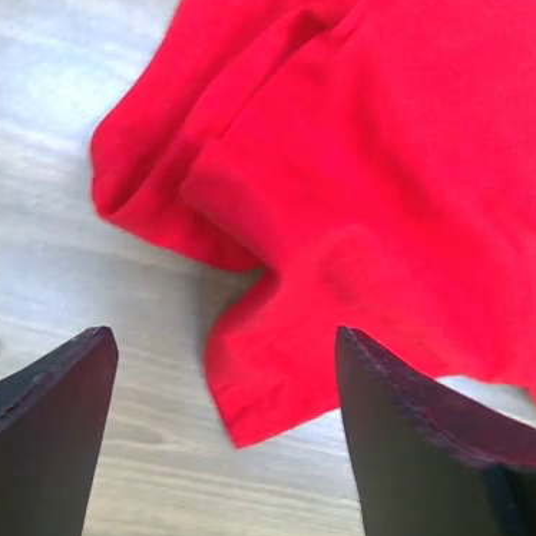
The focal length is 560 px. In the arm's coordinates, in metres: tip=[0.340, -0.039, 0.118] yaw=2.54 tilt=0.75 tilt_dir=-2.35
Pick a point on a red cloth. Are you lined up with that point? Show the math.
Red cloth: at (434, 125)
Where the gripper would land, going straight down: (196, 279)
Gap right in the picture: about 0.108 m
Gap up in the picture: about 0.068 m
Picture right, in the arm's axes = (cos(yaw), sin(yaw)) = (cos(2.54), sin(2.54)) = (-0.824, 0.566)
Picture up, in the arm's axes = (-sin(yaw), cos(yaw)) = (-0.566, -0.824)
Move = gap right * picture right + gap up * picture up = 0.108 * (-0.824, 0.566) + 0.068 * (-0.566, -0.824) = (-0.127, 0.005) m
Goal = tip + move = (0.340, -0.039) + (-0.127, 0.005) = (0.213, -0.034) m
Distance to move = sqrt((-0.127)^2 + 0.005^2) = 0.127 m
Lined up (within 0.02 m)? 0.127 >= 0.02, so no
